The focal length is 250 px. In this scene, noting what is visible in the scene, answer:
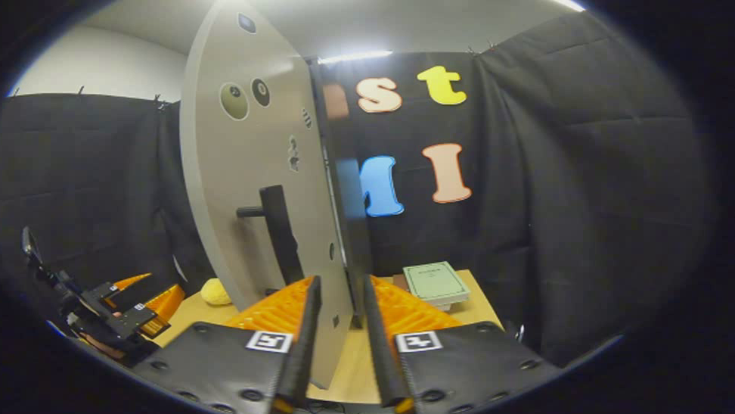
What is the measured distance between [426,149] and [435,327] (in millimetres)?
918

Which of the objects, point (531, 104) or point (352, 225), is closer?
point (352, 225)

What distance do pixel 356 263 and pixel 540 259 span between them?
0.800m

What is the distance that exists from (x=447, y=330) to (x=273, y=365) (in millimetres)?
63

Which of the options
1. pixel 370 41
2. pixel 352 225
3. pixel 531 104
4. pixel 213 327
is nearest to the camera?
pixel 213 327

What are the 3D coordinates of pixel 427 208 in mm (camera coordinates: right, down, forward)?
(236, 5, 952)

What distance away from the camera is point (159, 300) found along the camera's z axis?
250 mm

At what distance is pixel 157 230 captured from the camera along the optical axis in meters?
0.767

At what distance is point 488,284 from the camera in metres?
0.919

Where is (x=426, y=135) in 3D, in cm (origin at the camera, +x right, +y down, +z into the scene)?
(23.9, -31.6, 92.8)

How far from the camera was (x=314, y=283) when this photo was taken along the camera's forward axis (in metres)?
0.137

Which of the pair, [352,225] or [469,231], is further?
[469,231]

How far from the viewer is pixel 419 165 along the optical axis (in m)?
0.941

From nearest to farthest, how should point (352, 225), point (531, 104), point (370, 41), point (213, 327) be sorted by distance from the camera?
point (213, 327) < point (352, 225) < point (531, 104) < point (370, 41)

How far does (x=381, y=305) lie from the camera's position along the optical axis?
109 mm

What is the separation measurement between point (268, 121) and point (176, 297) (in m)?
0.338

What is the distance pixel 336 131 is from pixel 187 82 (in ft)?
1.317

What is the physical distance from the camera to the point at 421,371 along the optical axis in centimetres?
5.8

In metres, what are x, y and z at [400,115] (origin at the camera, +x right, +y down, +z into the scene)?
(0.140, -0.412, 0.929)

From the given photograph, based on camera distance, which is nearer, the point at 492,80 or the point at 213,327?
the point at 213,327

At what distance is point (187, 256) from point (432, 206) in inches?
39.61

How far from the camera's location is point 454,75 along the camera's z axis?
89.4 centimetres

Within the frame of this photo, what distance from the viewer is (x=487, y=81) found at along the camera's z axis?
2.797 ft
